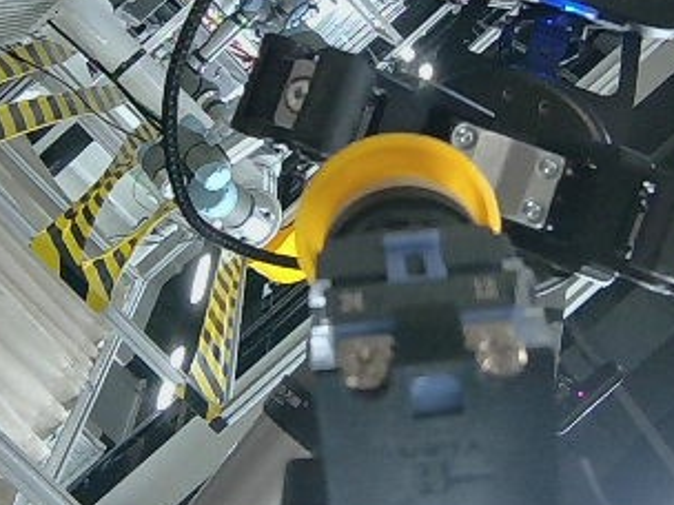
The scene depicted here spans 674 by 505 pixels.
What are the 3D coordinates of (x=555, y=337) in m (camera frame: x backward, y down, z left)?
(-0.131, 0.011, -0.028)

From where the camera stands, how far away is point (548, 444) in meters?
0.131

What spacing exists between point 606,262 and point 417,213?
0.085m

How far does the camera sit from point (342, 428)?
0.130 meters

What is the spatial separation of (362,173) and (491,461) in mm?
73

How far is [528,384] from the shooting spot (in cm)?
13.0

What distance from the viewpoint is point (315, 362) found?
0.433ft

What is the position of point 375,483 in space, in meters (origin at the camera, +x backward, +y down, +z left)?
(-0.131, 0.029, -0.005)

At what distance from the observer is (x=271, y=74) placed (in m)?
0.243

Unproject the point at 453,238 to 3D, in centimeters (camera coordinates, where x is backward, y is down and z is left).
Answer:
(-15.3, -0.2, -1.7)

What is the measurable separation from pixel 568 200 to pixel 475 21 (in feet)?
0.327

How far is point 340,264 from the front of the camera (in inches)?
5.98

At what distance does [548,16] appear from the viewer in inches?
12.94

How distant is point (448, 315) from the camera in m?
0.136

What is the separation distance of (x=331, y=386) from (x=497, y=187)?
0.458 ft

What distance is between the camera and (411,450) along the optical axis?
130 mm

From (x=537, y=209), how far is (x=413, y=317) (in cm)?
12.9

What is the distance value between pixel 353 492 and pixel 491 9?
9.22 inches
